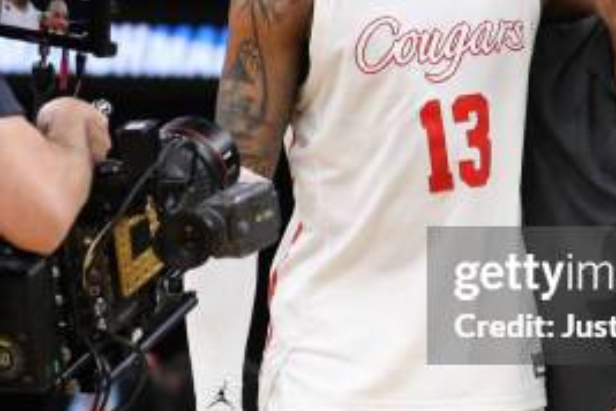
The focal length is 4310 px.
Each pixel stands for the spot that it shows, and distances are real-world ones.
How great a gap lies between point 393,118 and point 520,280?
39 centimetres

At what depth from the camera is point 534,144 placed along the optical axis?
8.25 m

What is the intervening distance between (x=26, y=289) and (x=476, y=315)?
1.83 meters

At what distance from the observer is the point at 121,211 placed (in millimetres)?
6797

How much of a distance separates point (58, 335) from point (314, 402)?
1.59 m

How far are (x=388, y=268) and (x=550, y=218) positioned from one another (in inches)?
13.0

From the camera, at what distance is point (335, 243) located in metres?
8.24

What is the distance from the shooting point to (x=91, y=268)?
22.1 feet

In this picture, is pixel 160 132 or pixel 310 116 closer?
pixel 160 132

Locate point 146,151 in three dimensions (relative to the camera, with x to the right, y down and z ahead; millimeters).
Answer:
(-256, -86, 6836)

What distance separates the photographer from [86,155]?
249 inches

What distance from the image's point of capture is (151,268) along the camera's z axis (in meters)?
6.98

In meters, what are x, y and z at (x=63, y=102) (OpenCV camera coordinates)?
(-0.37, -0.15, 6.49)

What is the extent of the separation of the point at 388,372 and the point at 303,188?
0.49 metres

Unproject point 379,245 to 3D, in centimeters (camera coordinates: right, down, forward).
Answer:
(14, 8, 818)

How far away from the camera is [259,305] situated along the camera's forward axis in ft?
82.1

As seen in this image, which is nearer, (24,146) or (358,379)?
(24,146)

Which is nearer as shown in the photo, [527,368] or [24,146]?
[24,146]

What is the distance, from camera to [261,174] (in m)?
8.16

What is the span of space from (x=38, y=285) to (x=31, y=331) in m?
0.07

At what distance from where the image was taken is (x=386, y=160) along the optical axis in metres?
8.15
